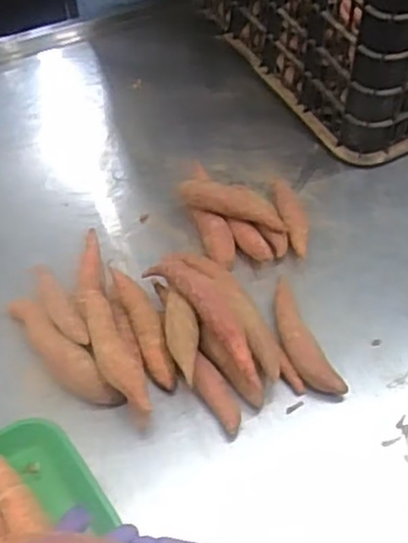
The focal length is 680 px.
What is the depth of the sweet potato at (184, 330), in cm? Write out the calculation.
Endpoints: (167, 288), (190, 386)
Real span ≈ 10.2 cm
Span in pixels = sqrt((190 - 167)^2 + (386 - 288)^2) = 101 px
Depth = focal length * real span / span in pixels = 680 * 10.2 / 101 = 68.7 cm
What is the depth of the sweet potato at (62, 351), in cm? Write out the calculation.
Endpoints: (21, 298), (106, 406)
Real span ≈ 14.1 cm
Span in pixels = sqrt((106 - 21)^2 + (406 - 298)^2) = 137 px
Depth = focal length * real span / span in pixels = 680 * 14.1 / 137 = 70.0 cm
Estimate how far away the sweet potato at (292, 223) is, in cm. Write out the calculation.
Endpoints: (275, 179), (306, 255)
Real span ≈ 10.0 cm
Span in pixels = sqrt((306 - 275)^2 + (255 - 179)^2) = 82 px
Depth = focal length * real span / span in pixels = 680 * 10.0 / 82 = 82.9 cm
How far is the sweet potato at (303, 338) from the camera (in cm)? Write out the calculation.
Endpoints: (278, 281), (344, 395)
Real span ≈ 13.7 cm
Span in pixels = sqrt((344 - 278)^2 + (395 - 281)^2) = 132 px
Depth = focal length * real span / span in pixels = 680 * 13.7 / 132 = 70.6 cm
